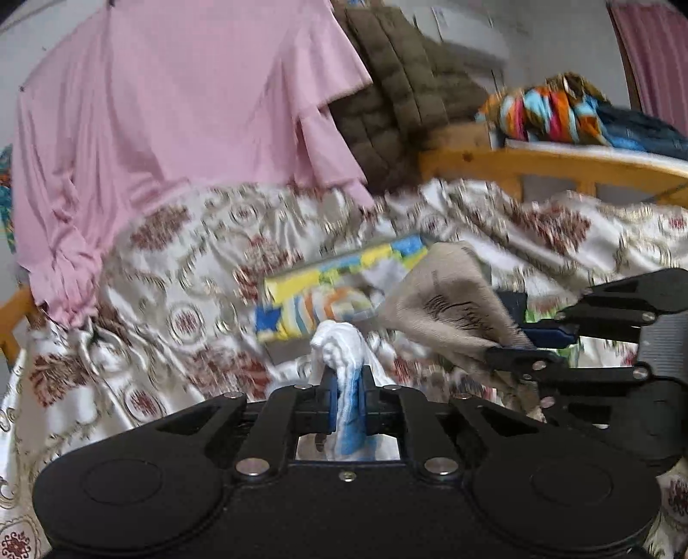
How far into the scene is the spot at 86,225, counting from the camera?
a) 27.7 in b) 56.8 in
a) 27.7 in
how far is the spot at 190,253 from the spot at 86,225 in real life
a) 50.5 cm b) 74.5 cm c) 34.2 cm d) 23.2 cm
a) 50.5 cm
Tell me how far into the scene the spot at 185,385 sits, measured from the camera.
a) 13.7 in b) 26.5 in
a) 13.7 in
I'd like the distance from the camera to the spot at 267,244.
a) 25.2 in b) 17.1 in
a) 25.2 in
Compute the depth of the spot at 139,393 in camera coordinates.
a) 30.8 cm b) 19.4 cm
a) 30.8 cm
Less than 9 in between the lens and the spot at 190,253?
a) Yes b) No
b) No
